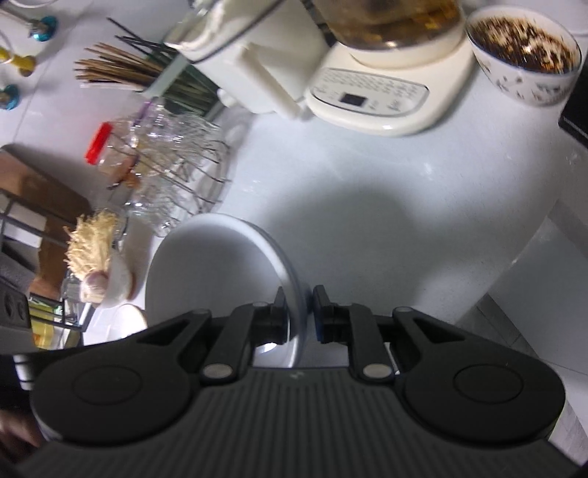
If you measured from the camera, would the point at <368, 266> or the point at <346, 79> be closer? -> Going with the point at <368, 266>.
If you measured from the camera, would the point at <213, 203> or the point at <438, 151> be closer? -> Going with the point at <438, 151>.
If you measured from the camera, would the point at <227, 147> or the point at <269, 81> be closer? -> Going with the point at <269, 81>.
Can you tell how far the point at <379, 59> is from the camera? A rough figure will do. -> Maybe 9 inches.
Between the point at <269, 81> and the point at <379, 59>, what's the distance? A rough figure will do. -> Roughly 5 inches.
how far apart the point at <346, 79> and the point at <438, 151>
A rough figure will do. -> My estimate is 5 inches.
